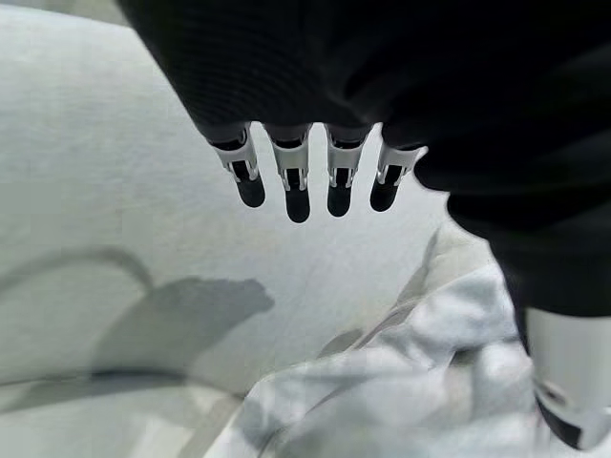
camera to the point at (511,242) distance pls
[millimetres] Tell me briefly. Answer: The camera is separated from the point at (511,242) by 64 mm.
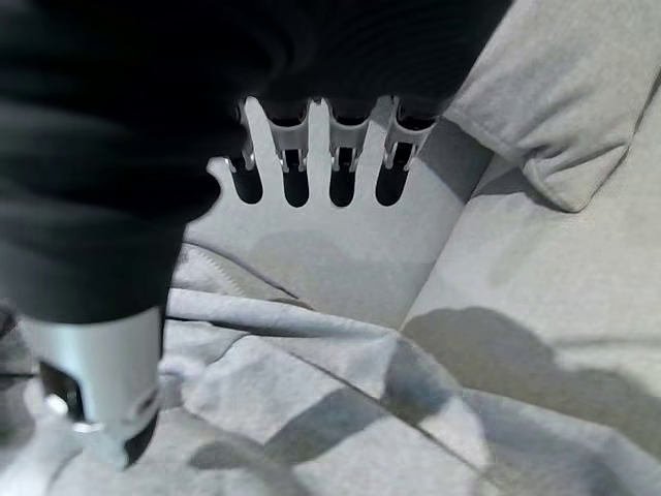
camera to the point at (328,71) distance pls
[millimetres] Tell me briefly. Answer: The camera is separated from the point at (328,71) by 68 mm.
